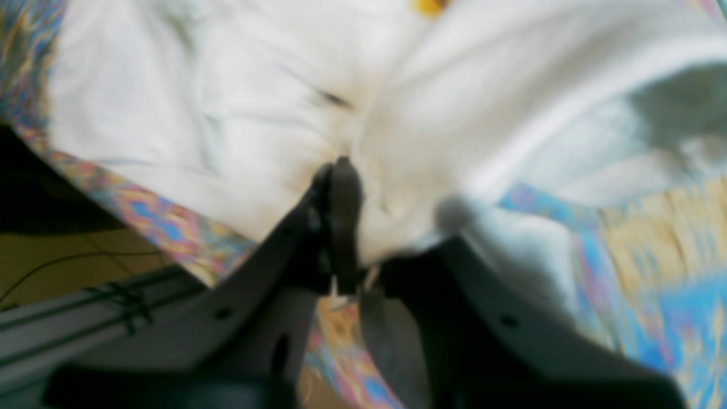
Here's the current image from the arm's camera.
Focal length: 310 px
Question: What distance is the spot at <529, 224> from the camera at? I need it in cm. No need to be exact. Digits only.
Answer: 15

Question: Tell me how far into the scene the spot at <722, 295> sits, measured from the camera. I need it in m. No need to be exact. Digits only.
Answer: 0.15

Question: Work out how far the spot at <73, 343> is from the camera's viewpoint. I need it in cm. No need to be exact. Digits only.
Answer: 23

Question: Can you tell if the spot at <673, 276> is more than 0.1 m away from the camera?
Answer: yes

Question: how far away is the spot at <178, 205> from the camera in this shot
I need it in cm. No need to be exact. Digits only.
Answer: 25

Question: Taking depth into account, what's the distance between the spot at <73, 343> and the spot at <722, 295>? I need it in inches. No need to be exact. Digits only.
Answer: 16

